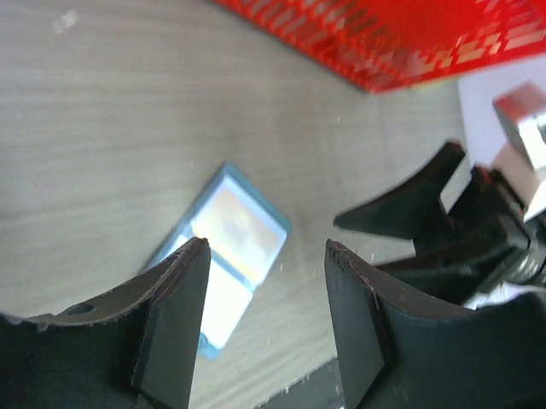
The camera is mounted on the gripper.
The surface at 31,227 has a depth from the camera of 24 centimeters.
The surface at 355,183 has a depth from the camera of 45 centimeters.
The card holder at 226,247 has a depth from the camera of 32 centimeters.
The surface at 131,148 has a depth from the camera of 28 centimeters.
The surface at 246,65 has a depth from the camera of 36 centimeters.
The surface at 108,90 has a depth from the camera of 28 centimeters.
